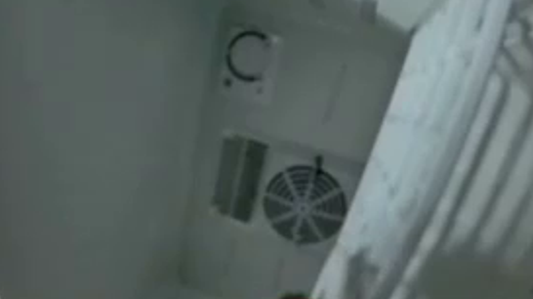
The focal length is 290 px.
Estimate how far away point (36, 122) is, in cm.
11.6
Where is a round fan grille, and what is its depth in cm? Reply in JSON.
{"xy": [303, 200], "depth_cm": 27.6}
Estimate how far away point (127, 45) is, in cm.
15.8
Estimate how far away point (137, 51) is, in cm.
16.8
